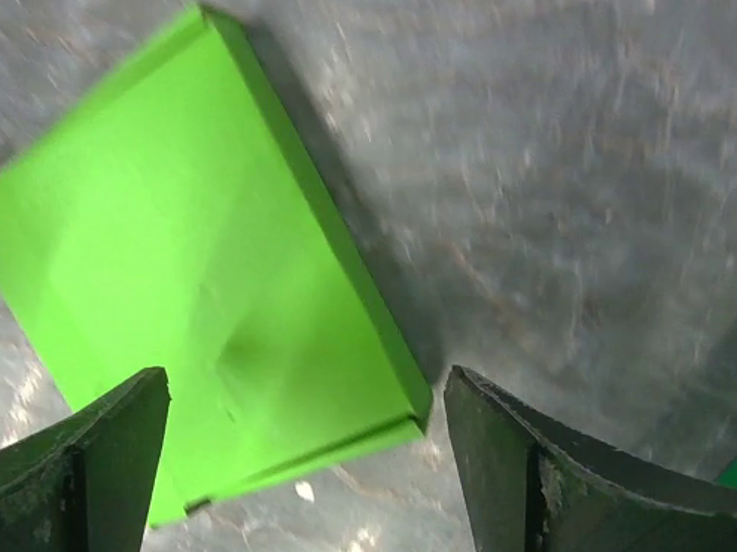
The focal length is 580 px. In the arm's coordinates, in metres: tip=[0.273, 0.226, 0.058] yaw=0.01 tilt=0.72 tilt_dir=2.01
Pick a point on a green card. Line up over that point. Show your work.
Green card: pixel (168, 232)
Going straight down, the gripper lands at: (321, 363)
Offset right in the image: about -0.043 m
Offset up in the image: about 0.035 m
Image right, in the arm's axes = (cos(yaw), sin(yaw)) = (cos(0.01), sin(0.01)) = (1.000, 0.010)
Image up, in the arm's axes = (-sin(yaw), cos(yaw)) = (-0.010, 1.000)
Move = offset right * image right + offset up * image up = -0.043 * (1.000, 0.010) + 0.035 * (-0.010, 1.000) = (-0.043, 0.035) m
Goal = tip + move = (0.273, 0.226) + (-0.043, 0.035) = (0.230, 0.261) m
Distance to move = sqrt((-0.043)^2 + 0.035^2) = 0.055 m
Already lined up (within 0.02 m)? 0.055 >= 0.02, so no
